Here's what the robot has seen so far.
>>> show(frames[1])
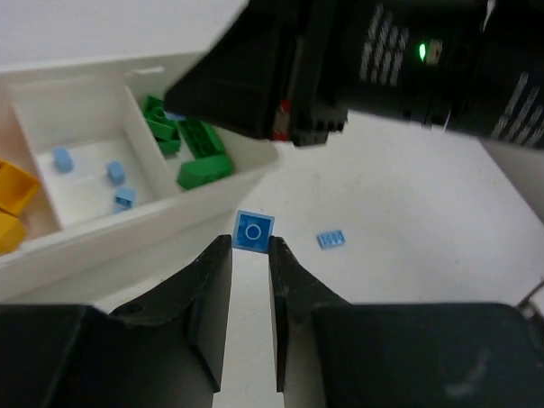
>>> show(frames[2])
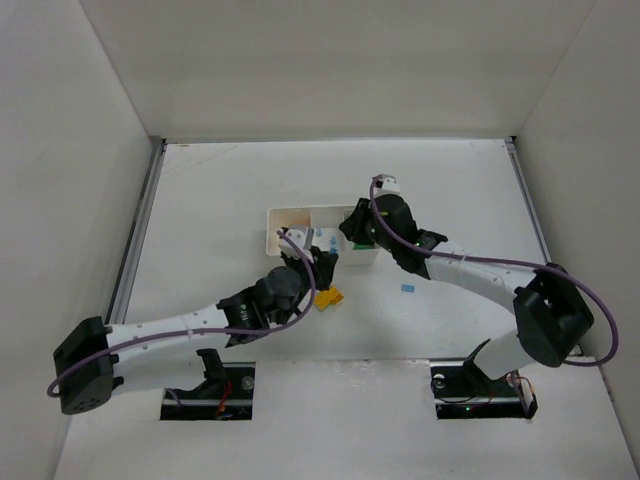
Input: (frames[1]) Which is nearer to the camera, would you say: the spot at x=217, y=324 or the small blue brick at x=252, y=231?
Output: It looks like the spot at x=217, y=324 is nearer.
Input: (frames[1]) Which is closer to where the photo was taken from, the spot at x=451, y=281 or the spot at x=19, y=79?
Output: Pretty sure it's the spot at x=19, y=79.
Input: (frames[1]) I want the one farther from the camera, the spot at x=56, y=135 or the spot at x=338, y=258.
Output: My answer is the spot at x=338, y=258.
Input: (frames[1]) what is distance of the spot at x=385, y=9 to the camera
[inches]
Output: About 5.8 inches from the camera.
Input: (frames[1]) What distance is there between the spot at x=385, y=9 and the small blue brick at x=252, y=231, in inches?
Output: Looks like 4.3 inches.
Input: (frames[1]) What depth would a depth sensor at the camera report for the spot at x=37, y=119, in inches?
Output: Approximately 11.4 inches.
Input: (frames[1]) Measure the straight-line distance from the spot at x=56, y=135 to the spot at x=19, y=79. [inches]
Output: That's roughly 2.6 inches.
